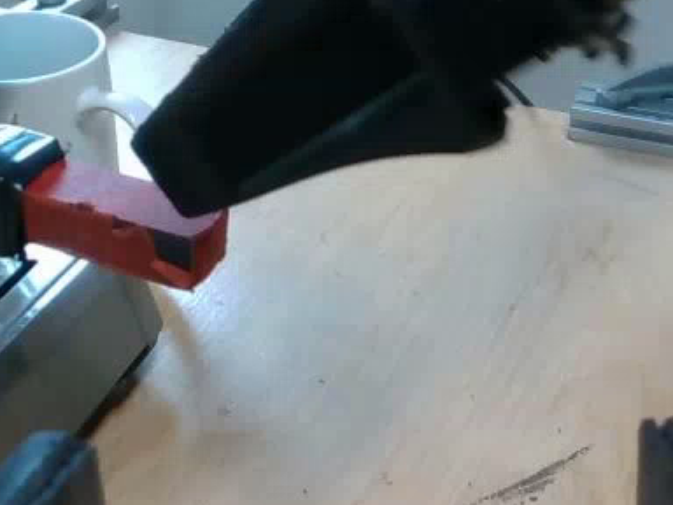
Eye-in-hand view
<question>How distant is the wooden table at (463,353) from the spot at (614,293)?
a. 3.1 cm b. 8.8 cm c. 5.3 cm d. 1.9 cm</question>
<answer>b</answer>
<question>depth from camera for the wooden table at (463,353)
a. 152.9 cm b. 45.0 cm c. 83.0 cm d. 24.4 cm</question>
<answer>b</answer>
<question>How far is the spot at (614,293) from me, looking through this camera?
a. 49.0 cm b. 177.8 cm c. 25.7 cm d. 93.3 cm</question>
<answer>a</answer>
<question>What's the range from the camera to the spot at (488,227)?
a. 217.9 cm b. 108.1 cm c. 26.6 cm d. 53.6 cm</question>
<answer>d</answer>
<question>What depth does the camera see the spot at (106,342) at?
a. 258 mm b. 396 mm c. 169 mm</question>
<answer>b</answer>
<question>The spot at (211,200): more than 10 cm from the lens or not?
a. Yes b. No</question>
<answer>a</answer>
